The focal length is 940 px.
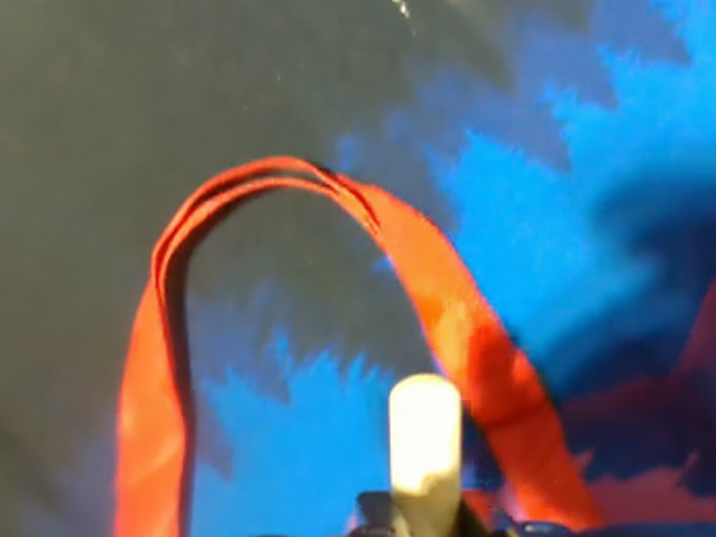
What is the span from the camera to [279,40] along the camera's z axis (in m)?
0.333

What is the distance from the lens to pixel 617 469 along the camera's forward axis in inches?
13.54

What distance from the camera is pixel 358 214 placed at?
1.060ft

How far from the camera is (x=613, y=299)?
1.095 ft

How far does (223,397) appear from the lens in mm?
358

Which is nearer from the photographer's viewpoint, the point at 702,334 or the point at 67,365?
the point at 702,334

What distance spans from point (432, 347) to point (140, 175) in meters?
0.126

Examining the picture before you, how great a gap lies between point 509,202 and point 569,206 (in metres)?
0.020

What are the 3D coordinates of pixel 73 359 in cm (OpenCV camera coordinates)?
(-11.3, 3.6, 36.3)

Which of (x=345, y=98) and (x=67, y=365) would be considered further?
(x=67, y=365)

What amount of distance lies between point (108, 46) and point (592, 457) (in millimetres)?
230

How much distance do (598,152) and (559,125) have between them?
16 millimetres

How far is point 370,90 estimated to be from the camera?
332mm

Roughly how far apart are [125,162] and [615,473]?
211 millimetres

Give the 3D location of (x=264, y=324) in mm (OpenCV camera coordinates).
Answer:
(-35, 21, 352)

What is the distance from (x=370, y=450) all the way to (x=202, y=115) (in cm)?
14.0

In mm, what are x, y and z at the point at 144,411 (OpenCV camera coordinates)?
(-83, 56, 357)

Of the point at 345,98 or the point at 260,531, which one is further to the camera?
the point at 260,531

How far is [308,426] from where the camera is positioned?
1.168 feet

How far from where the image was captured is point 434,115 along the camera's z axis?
33.1cm

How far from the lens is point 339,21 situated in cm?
32.9
